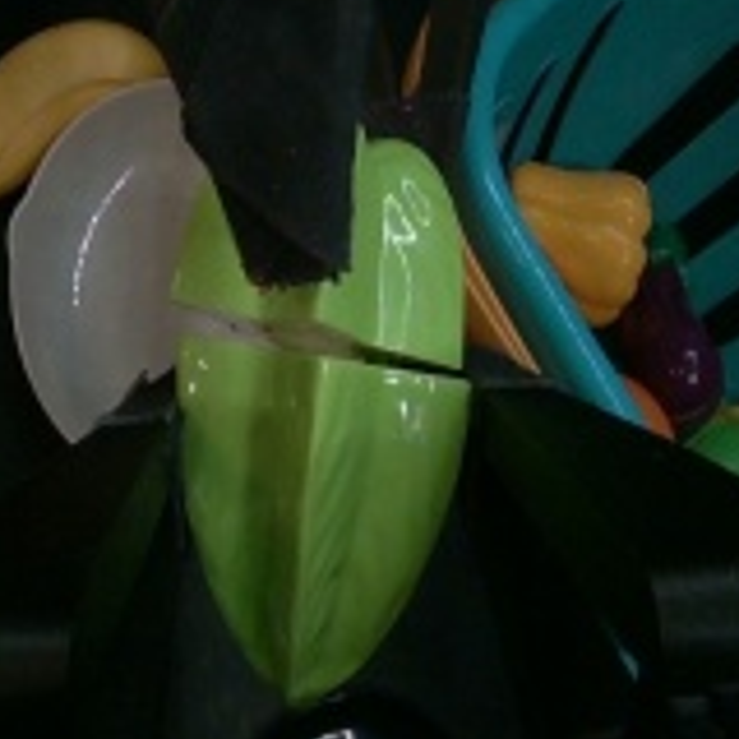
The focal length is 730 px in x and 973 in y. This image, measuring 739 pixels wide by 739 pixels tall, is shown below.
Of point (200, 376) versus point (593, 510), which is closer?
point (593, 510)

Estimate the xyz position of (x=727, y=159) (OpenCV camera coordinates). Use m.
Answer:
(0.116, -0.052, 0.247)

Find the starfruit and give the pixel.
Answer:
(334, 404)

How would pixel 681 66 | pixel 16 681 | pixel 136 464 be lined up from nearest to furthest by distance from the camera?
1. pixel 16 681
2. pixel 136 464
3. pixel 681 66

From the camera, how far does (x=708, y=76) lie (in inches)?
9.37

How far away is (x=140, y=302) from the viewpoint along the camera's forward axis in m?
0.261

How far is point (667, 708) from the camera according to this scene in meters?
0.078

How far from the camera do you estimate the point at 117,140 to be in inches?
10.03

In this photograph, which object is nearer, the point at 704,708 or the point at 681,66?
the point at 704,708

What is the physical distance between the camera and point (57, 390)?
238 mm

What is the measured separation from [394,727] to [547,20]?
0.182 m

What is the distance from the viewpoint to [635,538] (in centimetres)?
8.3

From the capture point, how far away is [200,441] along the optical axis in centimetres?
11.0

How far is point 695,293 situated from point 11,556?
0.244 meters

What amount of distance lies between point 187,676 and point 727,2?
0.232 m

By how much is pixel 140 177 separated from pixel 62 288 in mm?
44

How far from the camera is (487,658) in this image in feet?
0.937

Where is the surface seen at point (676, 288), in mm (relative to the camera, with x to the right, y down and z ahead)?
(101, -21, 251)
